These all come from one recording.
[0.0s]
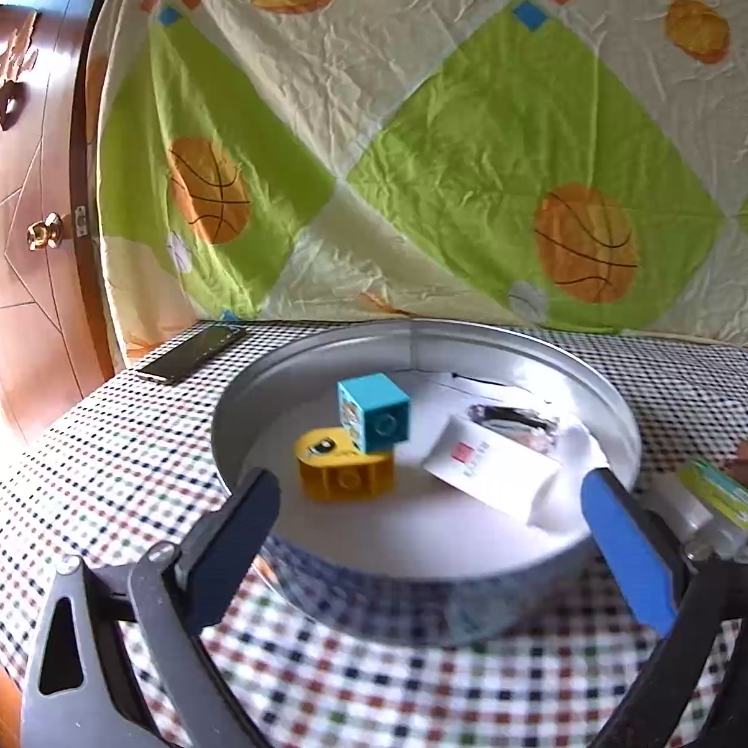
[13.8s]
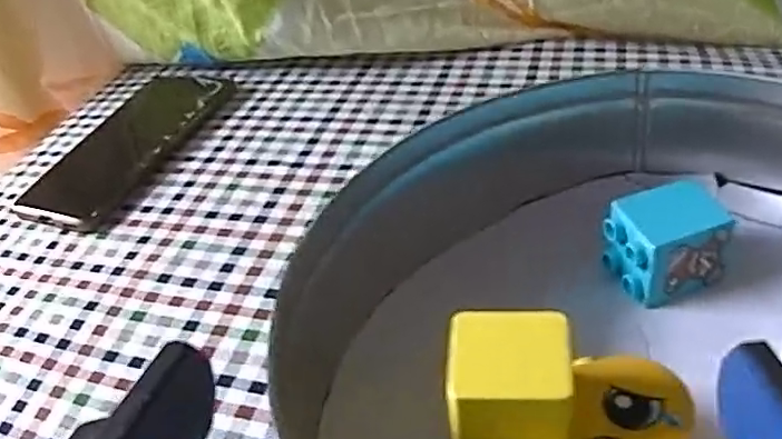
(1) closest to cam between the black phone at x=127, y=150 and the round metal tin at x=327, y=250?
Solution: round metal tin
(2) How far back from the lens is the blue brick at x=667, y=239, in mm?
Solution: 234
